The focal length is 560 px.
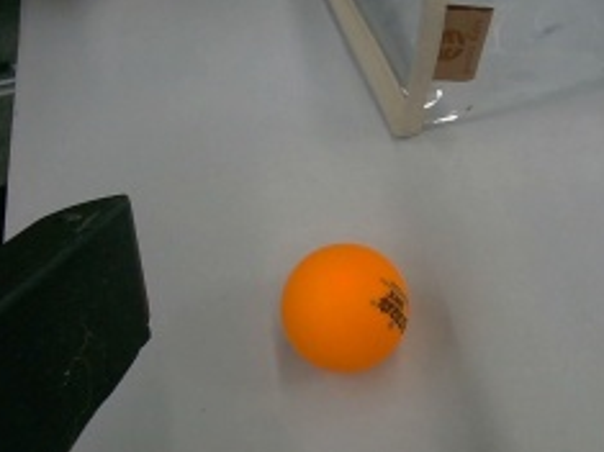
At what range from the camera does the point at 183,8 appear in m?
0.288

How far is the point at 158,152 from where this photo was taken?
24.5 cm

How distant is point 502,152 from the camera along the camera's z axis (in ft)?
0.722

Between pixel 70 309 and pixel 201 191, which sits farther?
pixel 201 191

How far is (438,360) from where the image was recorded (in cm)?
18.4

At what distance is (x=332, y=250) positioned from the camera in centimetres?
17.2

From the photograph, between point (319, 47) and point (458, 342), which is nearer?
point (458, 342)

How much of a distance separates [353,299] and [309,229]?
2.36 inches

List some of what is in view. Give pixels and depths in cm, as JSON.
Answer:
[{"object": "ball", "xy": [345, 306], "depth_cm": 16.0}, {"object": "small brown label", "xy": [458, 39], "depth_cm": 19.6}]

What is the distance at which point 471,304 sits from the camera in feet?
0.627

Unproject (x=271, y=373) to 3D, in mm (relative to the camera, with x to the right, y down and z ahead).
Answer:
(-10, 49, 191)

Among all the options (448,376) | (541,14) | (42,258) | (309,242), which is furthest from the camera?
(541,14)

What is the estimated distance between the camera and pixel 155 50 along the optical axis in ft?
0.906

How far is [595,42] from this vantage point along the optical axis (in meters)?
0.241

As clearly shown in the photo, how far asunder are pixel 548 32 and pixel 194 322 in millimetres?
202

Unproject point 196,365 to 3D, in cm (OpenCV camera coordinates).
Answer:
(-3.5, 4.7, 19.6)

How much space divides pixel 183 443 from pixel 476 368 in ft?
0.320
